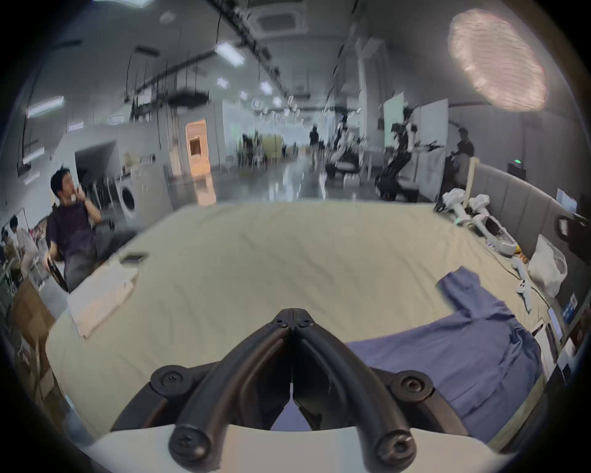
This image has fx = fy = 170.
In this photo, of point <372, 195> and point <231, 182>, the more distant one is point <231, 182>.
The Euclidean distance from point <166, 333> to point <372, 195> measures 10 ft.
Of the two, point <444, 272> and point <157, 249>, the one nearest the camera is point <444, 272>.
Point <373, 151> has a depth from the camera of 11 ft.
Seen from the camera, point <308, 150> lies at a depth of 20 ft.
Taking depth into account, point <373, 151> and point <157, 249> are 14 ft apart.
